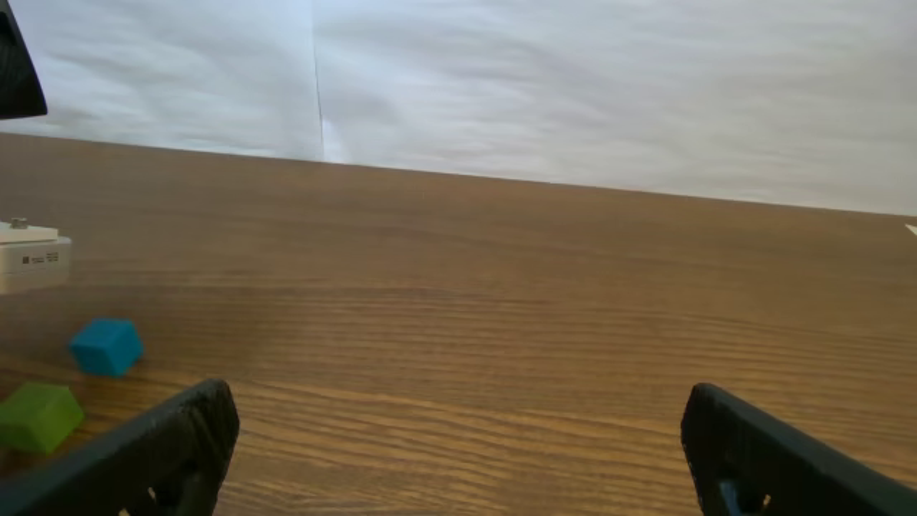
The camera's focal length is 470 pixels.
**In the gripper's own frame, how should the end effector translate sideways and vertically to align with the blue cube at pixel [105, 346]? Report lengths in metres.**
0.229 to the left; 0.115 down

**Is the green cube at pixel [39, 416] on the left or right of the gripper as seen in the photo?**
left

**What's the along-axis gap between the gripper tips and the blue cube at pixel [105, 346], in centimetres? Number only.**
16.1

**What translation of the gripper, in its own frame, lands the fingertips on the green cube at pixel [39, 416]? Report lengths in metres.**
0.229 to the left; 0.120 down; 0.106 forward

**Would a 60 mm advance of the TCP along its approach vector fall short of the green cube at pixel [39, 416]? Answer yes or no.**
yes

